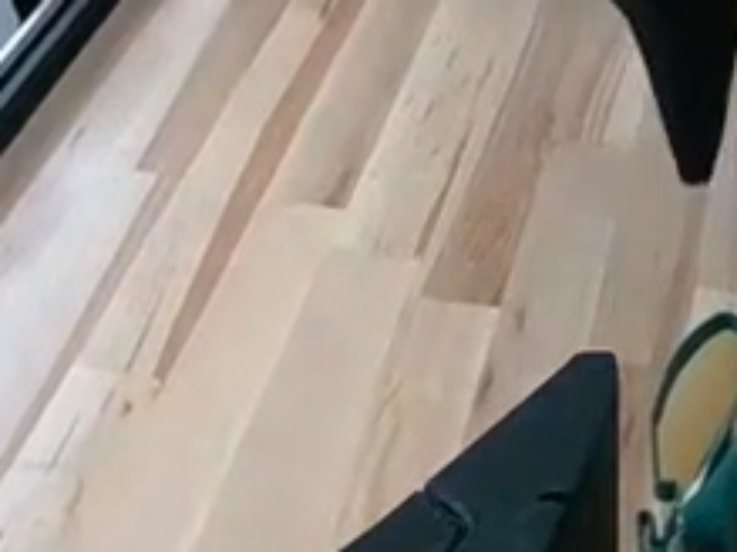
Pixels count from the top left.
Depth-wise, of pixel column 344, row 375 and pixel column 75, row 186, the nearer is pixel column 344, row 375.
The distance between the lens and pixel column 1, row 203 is 59.4 centimetres.
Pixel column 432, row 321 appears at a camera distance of 51.4 centimetres.
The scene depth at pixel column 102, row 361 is 52.3 centimetres.
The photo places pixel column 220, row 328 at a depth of 52.7 centimetres.
